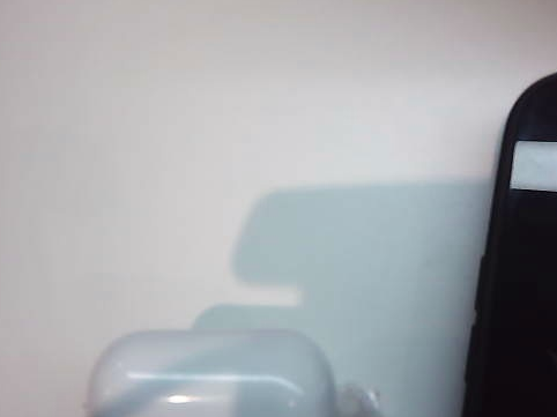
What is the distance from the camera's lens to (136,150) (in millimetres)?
159

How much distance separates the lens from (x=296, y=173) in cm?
13.8

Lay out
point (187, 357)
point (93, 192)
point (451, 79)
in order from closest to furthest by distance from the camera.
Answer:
point (187, 357) < point (451, 79) < point (93, 192)

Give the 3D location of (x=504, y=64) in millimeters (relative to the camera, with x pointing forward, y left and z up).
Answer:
(127, -53, 34)

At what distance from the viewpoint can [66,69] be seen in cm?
18.1

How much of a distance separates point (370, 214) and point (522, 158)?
3.5 cm

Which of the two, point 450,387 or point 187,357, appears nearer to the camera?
point 187,357

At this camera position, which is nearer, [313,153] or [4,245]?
[313,153]

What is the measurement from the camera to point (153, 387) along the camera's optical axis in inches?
3.24

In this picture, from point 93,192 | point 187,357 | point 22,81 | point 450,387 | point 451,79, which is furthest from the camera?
point 22,81

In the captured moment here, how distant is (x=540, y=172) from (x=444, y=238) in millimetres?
24

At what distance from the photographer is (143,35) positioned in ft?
0.566

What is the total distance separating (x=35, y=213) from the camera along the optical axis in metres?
0.167

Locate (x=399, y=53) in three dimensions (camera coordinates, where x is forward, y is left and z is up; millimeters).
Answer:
(138, -31, 40)

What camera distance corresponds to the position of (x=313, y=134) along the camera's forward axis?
140mm

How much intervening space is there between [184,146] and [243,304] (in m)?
0.051

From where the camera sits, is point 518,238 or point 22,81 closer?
point 518,238

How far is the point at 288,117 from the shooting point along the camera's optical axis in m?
0.144

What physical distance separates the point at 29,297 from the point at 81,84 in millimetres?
71

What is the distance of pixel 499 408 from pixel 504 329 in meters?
0.014

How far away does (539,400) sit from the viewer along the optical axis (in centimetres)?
9.4

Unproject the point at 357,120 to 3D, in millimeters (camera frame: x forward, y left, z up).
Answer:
(136, -20, 22)

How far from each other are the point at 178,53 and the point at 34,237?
0.240ft
